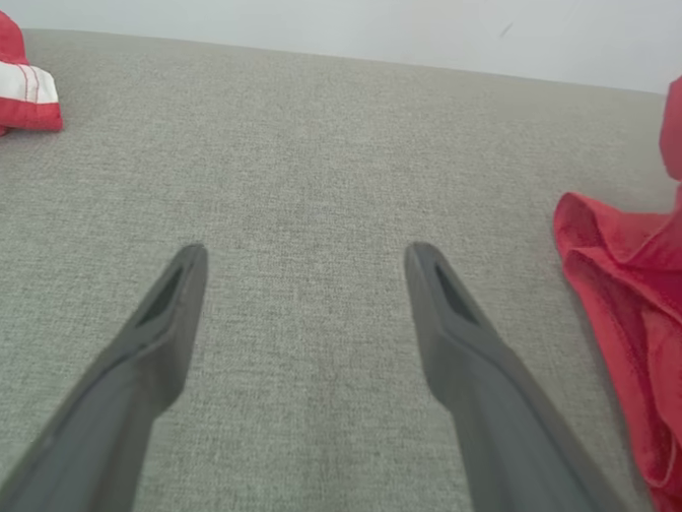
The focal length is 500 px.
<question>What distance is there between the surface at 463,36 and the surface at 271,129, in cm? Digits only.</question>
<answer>40.9</answer>
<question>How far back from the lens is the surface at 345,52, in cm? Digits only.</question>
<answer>59.7</answer>
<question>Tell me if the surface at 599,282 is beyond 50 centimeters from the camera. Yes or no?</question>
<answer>No</answer>
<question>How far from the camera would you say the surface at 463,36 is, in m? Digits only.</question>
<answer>0.598</answer>
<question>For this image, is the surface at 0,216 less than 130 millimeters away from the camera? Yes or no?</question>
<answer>No</answer>
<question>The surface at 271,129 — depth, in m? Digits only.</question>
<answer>0.290</answer>
